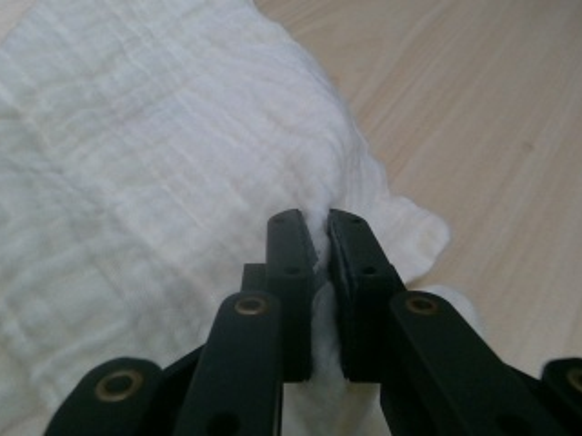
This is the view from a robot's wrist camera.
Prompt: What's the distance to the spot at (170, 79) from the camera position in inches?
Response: 5.8

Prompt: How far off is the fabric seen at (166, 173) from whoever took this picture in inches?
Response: 4.7

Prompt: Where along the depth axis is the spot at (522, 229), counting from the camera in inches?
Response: 6.3

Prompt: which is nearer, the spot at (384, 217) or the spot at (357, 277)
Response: spot at (357, 277)

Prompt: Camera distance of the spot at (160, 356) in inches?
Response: 3.5

